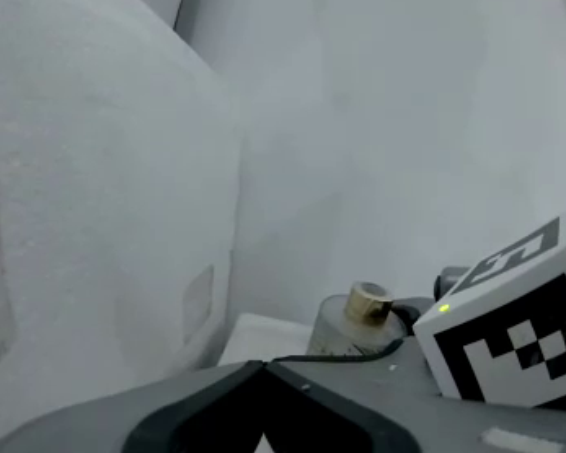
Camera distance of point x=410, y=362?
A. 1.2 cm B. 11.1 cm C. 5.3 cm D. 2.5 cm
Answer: B
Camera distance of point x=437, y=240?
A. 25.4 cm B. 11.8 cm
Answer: A
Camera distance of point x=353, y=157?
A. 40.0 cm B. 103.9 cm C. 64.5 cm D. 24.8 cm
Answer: D
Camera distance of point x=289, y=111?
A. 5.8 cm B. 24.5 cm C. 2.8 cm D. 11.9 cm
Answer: B
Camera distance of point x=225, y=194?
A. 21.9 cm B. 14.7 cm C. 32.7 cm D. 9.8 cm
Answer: A
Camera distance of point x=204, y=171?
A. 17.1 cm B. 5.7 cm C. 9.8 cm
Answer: A
